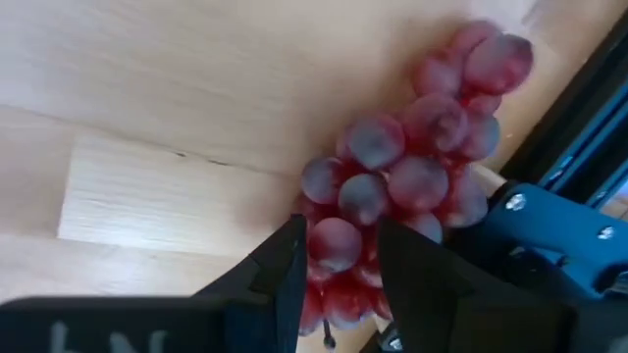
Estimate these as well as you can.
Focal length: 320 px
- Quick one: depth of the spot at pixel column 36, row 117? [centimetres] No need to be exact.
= 9
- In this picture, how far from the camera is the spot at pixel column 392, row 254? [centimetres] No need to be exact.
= 9
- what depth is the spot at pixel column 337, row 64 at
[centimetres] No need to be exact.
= 11
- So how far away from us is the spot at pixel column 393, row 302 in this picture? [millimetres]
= 92
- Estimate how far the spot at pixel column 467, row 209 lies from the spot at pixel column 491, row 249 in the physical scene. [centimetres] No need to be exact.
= 3
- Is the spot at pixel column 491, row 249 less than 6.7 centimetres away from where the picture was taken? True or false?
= False.
